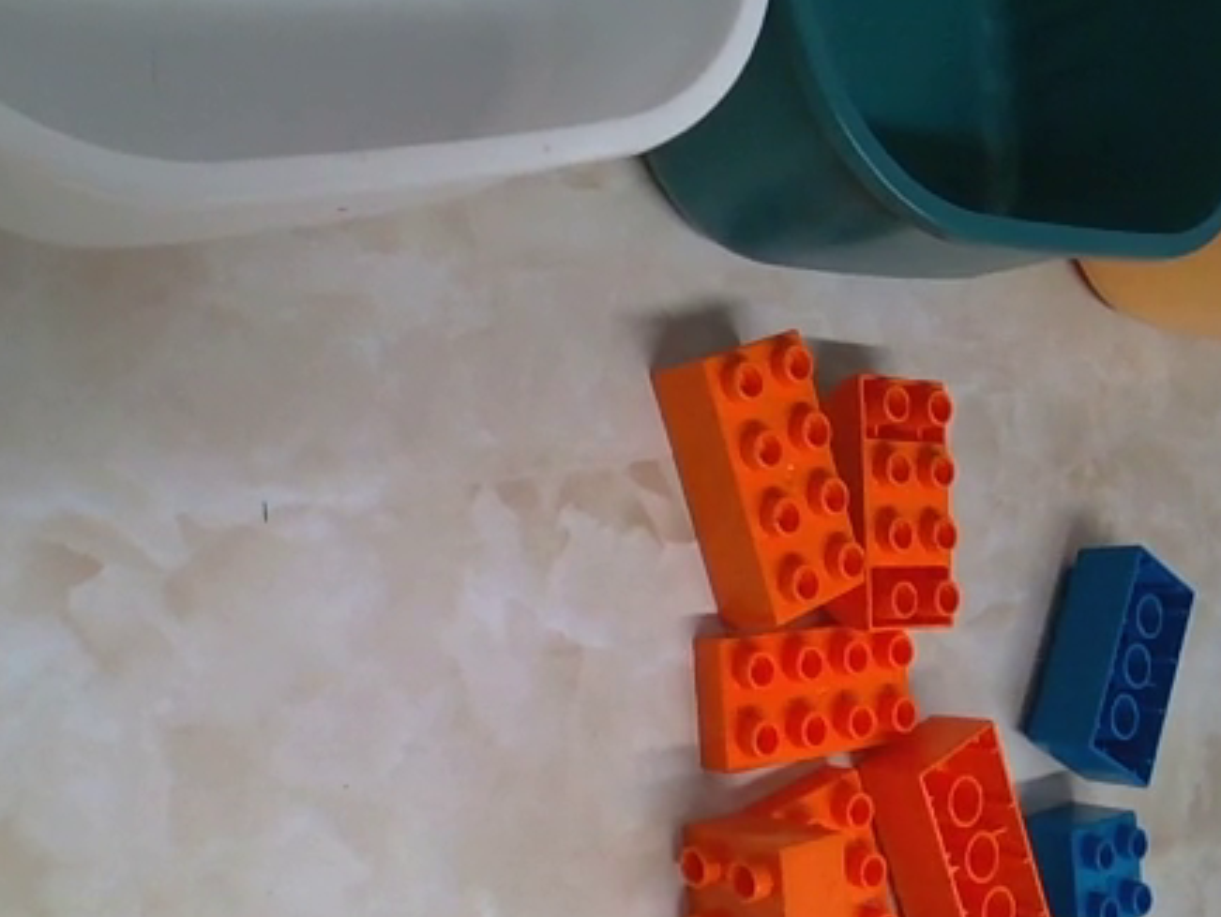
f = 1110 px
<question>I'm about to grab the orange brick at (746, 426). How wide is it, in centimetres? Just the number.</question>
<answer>3.6</answer>
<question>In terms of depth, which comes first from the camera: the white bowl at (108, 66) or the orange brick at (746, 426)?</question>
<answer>white bowl</answer>
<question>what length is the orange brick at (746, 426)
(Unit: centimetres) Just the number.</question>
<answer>6.1</answer>
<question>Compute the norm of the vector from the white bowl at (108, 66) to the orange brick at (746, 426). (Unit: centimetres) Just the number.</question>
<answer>15.1</answer>
